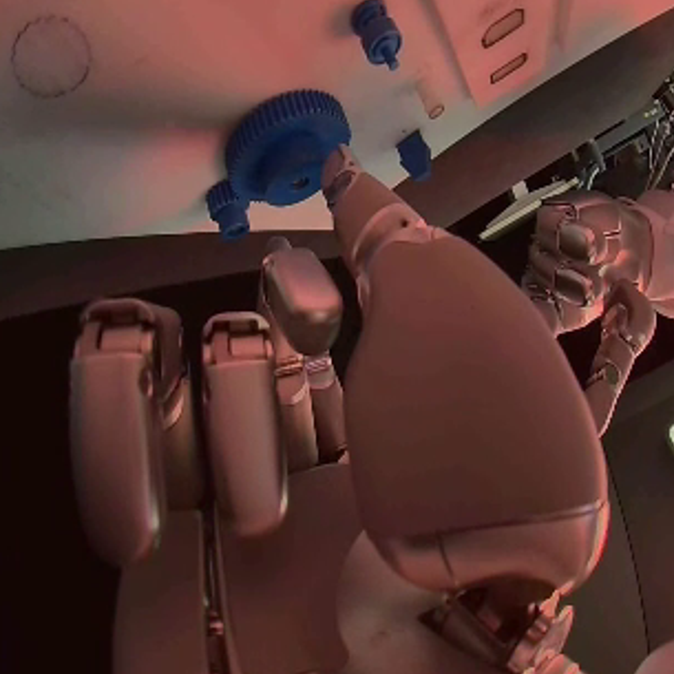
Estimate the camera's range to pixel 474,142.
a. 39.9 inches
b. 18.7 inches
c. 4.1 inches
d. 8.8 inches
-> d
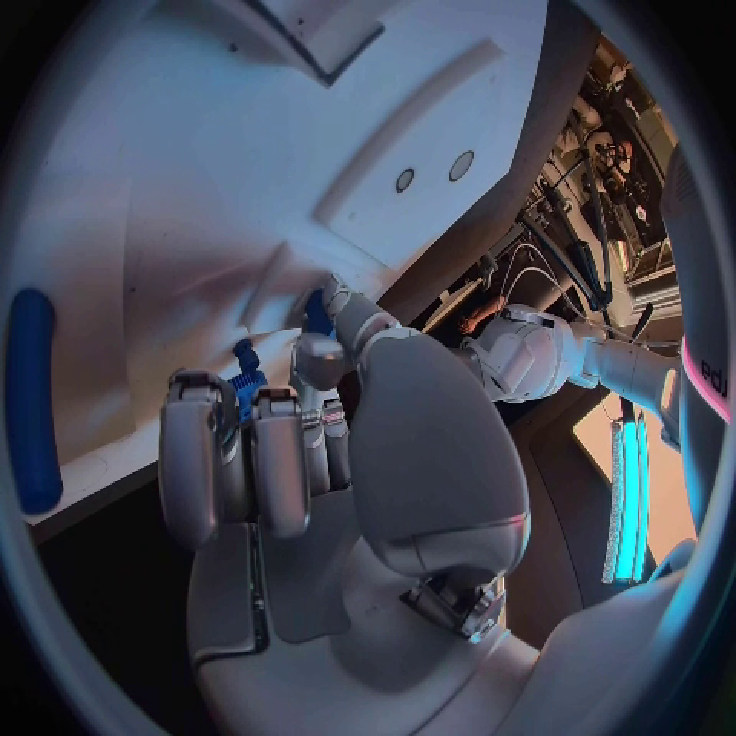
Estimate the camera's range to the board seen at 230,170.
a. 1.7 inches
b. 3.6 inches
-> a
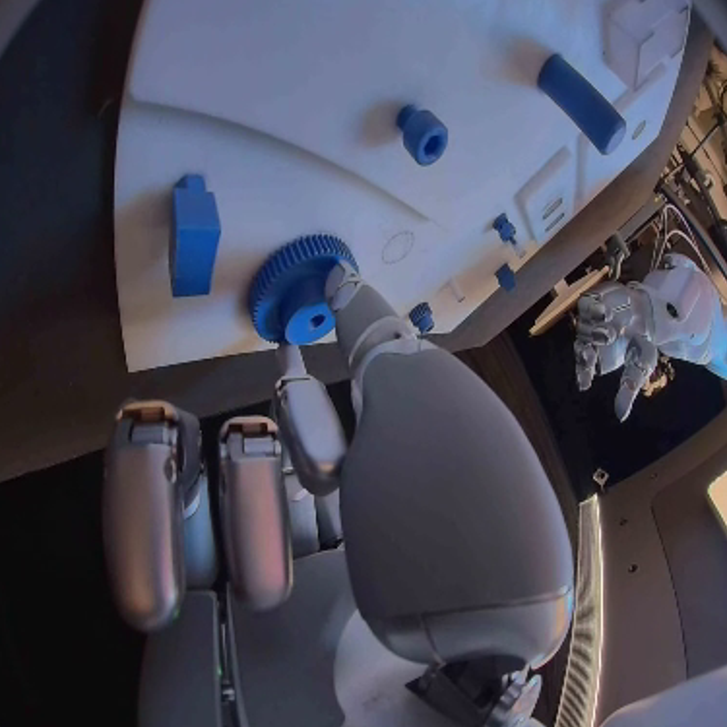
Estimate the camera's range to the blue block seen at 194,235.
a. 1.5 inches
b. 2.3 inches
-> b
